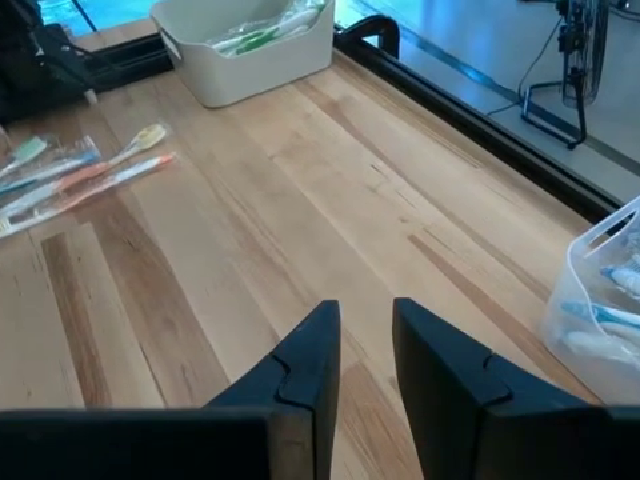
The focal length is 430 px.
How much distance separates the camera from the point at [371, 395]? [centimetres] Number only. 28.1
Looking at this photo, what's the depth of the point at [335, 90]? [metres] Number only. 0.518
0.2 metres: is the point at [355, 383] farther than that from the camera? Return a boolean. True
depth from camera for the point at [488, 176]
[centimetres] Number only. 40.6
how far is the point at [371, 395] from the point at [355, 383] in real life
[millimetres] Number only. 13
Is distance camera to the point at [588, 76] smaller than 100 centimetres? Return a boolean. False
